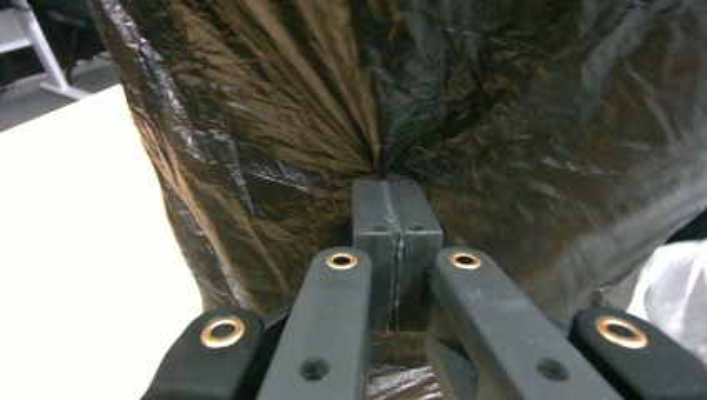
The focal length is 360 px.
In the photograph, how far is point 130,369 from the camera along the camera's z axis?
0.233 m

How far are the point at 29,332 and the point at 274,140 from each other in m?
0.256

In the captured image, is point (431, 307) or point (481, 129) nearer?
point (431, 307)

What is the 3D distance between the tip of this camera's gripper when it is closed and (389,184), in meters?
0.008

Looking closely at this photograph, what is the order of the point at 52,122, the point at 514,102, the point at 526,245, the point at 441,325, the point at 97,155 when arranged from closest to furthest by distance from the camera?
the point at 441,325 < the point at 514,102 < the point at 526,245 < the point at 97,155 < the point at 52,122

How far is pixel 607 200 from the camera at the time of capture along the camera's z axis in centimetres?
12.8

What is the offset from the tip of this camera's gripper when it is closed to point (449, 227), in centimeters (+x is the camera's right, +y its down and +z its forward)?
(2.7, 0.9, 2.8)

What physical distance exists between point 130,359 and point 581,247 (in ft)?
0.884

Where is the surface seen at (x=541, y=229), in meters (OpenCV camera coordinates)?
(0.070, 0.011, 0.134)

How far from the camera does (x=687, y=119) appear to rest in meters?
0.113

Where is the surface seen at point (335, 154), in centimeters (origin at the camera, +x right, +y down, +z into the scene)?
(-0.6, -1.6, 12.5)

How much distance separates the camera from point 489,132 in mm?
121

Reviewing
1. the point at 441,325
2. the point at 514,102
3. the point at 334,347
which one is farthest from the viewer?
the point at 514,102

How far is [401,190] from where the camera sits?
0.107m

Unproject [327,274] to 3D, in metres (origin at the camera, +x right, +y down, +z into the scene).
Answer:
(-0.005, 0.014, 0.070)

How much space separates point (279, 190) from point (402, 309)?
0.223 feet

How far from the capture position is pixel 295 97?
11.5cm

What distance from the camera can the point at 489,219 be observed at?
13.6cm

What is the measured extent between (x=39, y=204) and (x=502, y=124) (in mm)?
411

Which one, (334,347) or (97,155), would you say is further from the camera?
(97,155)

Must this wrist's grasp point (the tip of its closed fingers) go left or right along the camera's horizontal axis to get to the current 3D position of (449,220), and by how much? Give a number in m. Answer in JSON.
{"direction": "right", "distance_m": 0.027}

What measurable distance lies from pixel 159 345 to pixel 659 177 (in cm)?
28.9

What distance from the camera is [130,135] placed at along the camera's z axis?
43.7cm

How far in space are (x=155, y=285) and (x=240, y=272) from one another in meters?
0.164

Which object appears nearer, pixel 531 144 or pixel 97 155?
pixel 531 144

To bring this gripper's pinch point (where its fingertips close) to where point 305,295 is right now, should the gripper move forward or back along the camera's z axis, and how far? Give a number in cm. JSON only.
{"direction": "back", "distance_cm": 4.7}

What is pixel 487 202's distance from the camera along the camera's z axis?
0.133 m
